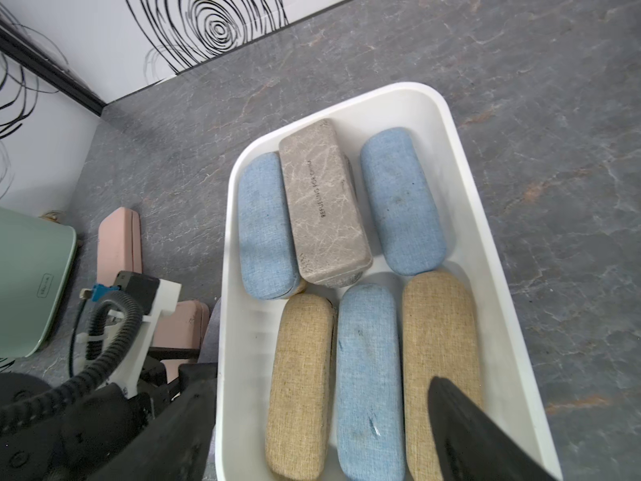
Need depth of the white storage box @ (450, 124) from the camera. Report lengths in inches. 9.2 inches
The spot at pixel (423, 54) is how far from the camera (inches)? 14.3 inches
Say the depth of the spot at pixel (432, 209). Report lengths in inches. 10.5 inches
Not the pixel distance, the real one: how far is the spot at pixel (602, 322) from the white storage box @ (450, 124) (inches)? 7.6 inches
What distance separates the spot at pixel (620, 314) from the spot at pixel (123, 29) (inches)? 35.0 inches
